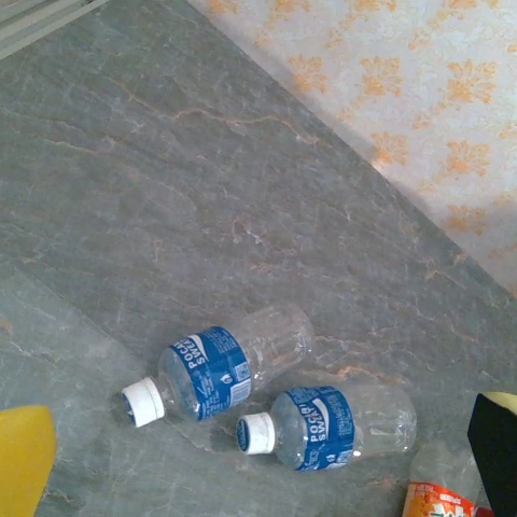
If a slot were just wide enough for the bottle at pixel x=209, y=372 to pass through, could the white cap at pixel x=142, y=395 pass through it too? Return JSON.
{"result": "yes"}
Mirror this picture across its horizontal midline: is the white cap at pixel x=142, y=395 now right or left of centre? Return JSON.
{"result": "left"}
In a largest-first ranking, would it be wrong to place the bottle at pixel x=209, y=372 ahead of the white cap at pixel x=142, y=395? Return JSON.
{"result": "no"}
